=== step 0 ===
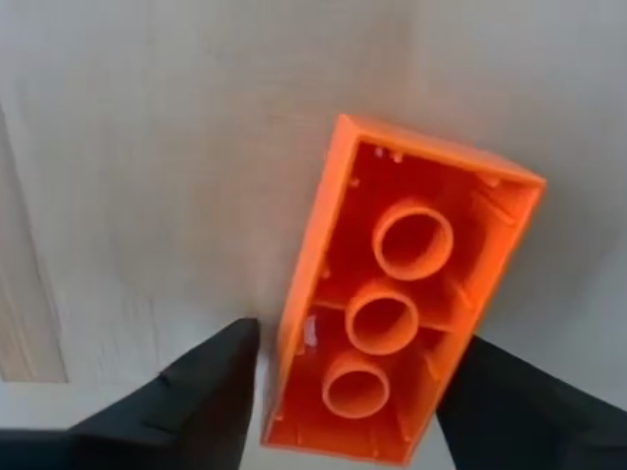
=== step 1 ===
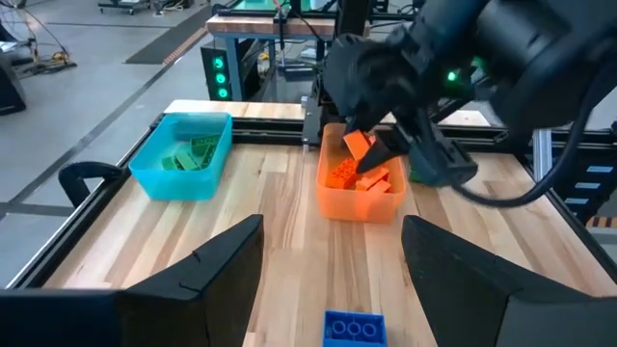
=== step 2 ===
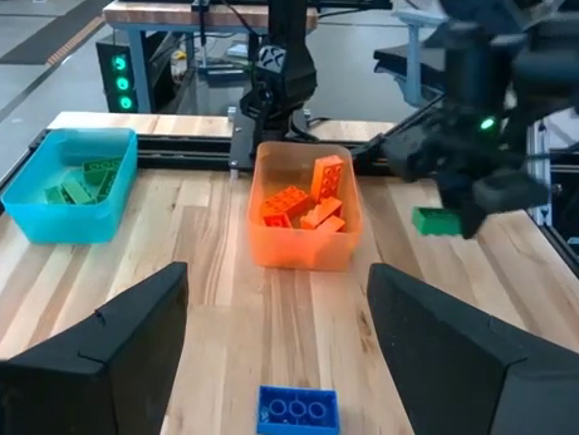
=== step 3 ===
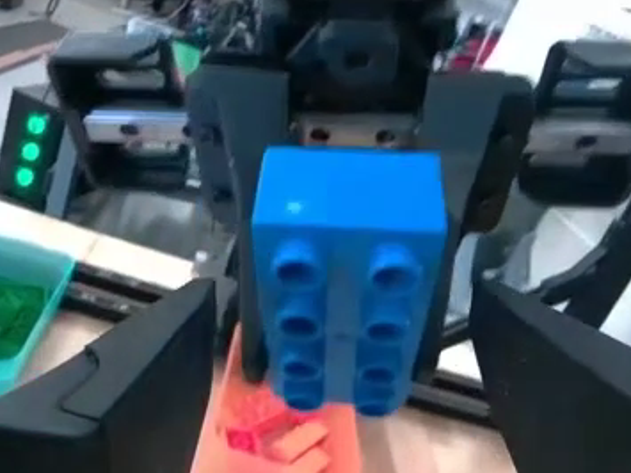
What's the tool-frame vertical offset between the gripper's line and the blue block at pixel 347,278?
Up 0.008 m
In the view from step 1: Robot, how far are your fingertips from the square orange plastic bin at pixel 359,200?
~0.338 m
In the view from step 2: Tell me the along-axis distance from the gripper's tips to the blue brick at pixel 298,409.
~0.161 m
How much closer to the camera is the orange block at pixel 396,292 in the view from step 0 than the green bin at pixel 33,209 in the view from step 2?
0.389 m
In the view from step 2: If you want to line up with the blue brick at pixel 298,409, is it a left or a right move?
Right
